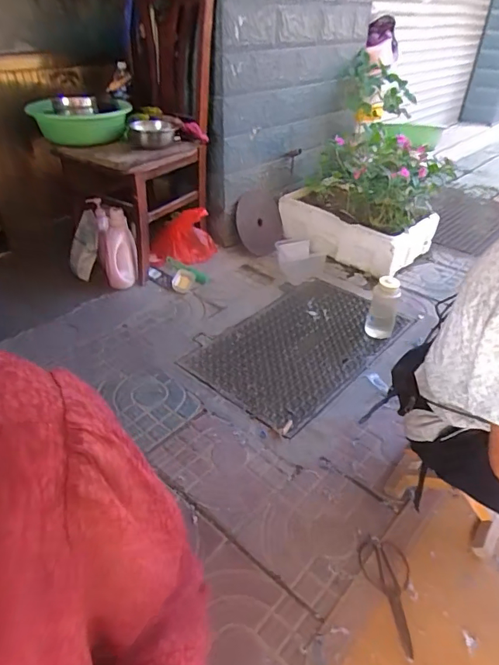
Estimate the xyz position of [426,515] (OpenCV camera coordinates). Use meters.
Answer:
(0.393, 0.407, 1.010)

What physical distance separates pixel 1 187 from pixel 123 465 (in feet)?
5.510

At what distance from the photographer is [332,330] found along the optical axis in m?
1.568

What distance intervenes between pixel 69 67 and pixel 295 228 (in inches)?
38.83

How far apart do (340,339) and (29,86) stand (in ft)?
4.204

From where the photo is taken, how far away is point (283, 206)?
75.85 inches

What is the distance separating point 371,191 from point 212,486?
1.334 meters

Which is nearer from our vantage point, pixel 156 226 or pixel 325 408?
pixel 325 408

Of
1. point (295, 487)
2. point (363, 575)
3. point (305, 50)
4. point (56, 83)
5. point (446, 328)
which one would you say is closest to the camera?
point (446, 328)

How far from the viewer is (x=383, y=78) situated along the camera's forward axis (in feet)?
6.836

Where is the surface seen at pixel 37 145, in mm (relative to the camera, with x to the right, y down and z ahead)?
(-672, -592, 1440)

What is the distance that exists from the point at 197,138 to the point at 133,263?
18.71 inches

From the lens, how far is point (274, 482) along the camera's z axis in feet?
3.513

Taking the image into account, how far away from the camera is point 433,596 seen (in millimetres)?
866

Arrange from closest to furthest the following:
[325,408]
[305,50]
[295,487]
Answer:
1. [295,487]
2. [325,408]
3. [305,50]

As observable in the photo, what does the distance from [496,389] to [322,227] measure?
52.59 inches

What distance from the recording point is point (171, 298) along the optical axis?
164.2 centimetres

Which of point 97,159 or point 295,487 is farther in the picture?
point 97,159

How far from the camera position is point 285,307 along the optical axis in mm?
1670

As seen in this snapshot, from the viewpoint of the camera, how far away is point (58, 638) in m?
0.217

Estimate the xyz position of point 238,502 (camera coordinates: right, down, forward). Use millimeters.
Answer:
(-26, 381, 1019)

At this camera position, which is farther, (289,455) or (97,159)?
(97,159)

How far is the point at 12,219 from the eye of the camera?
167.3 centimetres
